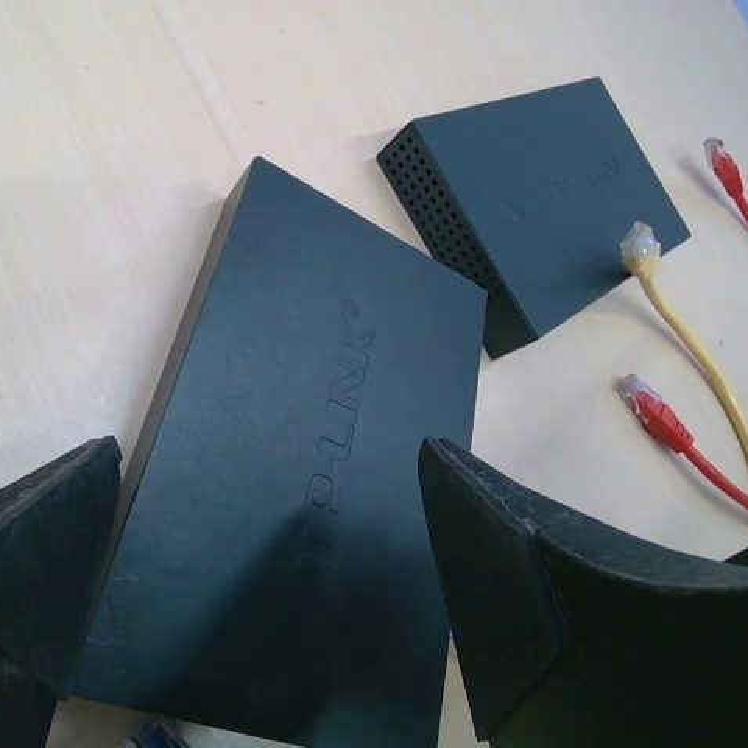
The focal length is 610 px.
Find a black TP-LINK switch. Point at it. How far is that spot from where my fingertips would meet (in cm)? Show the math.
Where the fingertips would meet: at (268, 449), depth ≈ 14.9 cm
Black TP-LINK switch: at (522, 190), depth ≈ 26.0 cm
Forward = object depth − fingertip depth = 26.0 − 14.9 = 11.1 cm
Right of the fingertips ≈ 10.5 cm
Down from the fingertips ≈ -9.9 cm
Straight-line distance = √(forward² + right² + down²) = √(11.1² + 10.5² + (-9.9)²) = 18.2 cm
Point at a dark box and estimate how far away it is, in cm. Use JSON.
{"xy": [273, 608], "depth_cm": 15.4}
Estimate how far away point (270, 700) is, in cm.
14.6
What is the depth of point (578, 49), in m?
0.377
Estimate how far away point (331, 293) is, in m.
0.194
